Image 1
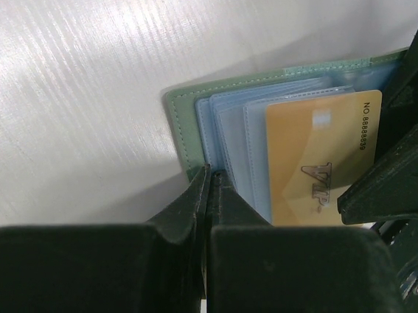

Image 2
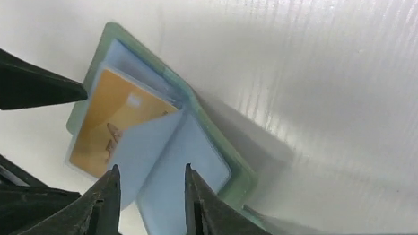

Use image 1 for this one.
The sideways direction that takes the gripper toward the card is right.
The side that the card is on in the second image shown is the left.
